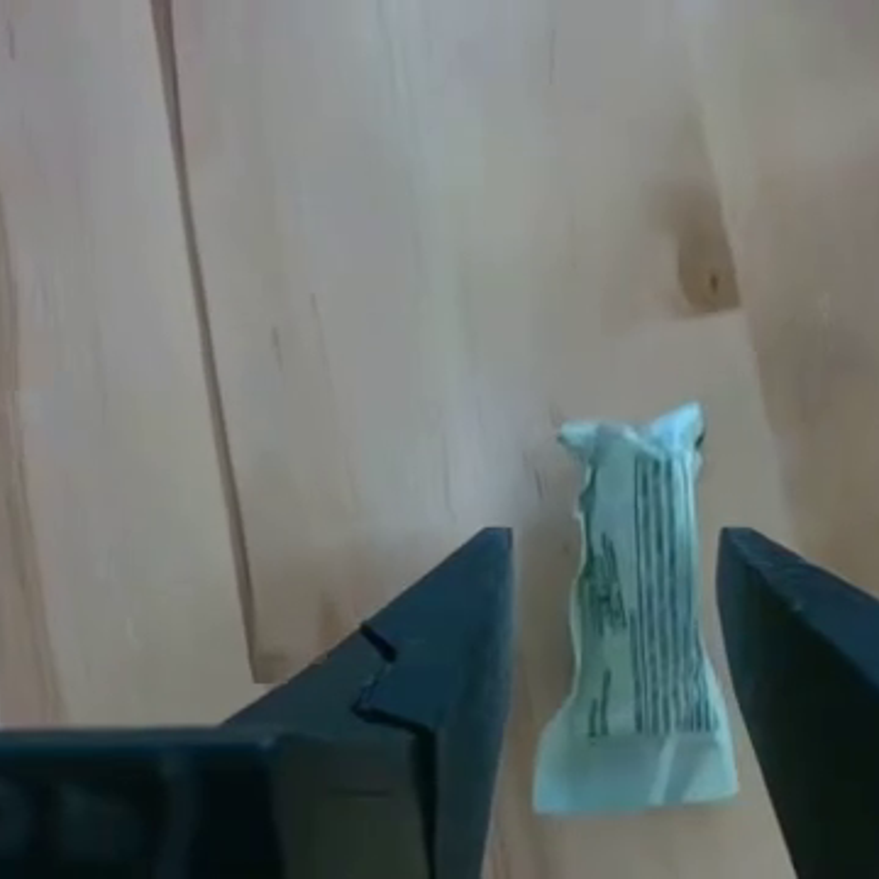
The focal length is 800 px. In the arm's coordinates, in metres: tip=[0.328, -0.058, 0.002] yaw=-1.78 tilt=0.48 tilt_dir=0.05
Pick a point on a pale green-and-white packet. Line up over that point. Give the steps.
Pale green-and-white packet: pixel (636, 743)
Spot straight below the gripper: (632, 572)
Offset right in the picture ≈ 0.001 m
Offset up in the picture ≈ -0.023 m
Picture right, in the arm's axes = (cos(yaw), sin(yaw)) = (cos(-1.78), sin(-1.78)) = (-0.208, -0.978)
Picture up, in the arm's axes = (-sin(yaw), cos(yaw)) = (0.978, -0.208)
Move = offset right × picture right + offset up × picture up = 0.001 × (-0.208, -0.978) + (-0.023) × (0.978, -0.208) = (-0.023, 0.004) m
Goal = tip + move = (0.328, -0.058) + (-0.023, 0.004) = (0.305, -0.054) m
Length of the move = √((-0.023)² + 0.004²) = 0.023 m
Lined up before moving (within 0.02 m)? 0.023 ≥ 0.02, so no
